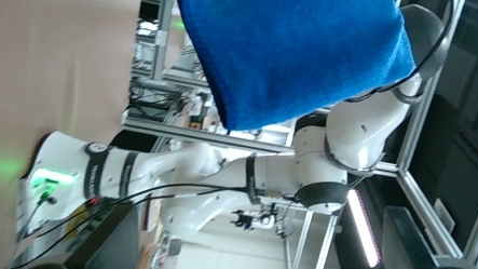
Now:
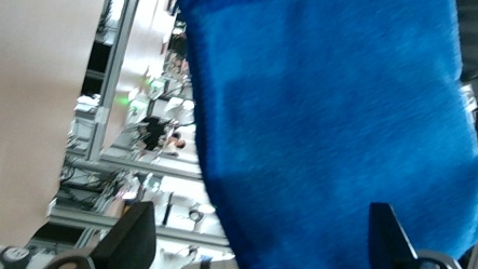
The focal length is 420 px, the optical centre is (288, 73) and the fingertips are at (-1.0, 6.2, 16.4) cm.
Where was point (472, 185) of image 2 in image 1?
[386, 37]
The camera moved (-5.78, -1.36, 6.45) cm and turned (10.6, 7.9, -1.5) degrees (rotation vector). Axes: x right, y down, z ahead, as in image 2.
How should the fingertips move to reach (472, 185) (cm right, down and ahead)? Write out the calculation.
Same point in image 1: (386, 37)
Lens distortion: small
With the camera's turn undone = (386, 37) rotated by (-10.6, -7.9, 1.5) degrees = (326, 117)
Disparity in x = 326 - 472 = -146 px
Pixels from centre = 326 - 288 = 38 px
Depth = (focal length * move right - pixels from centre * move ahead) / disparity = (420 * (-5.78) - 38 * 6.45) / (-146) = (-2427.6 - 245.1) / (-146) = -2672.7 / (-146) = 18.3 cm
Right of the camera = (x - centre x) * depth / focal length = (472 - 288) * 18.3 / 420 = 8.0 cm
Down from the camera = (y - centre y) * depth / focal length = (185 - 73) * 18.3 / 420 = 4.9 cm
From the fingertips = (right, down, depth) - fingertips = (8.0, 4.9, 18.3) - (-1.0, 6.2, 16.4) = (9.0, -1.3, 1.9) cm
Between the fingers? no
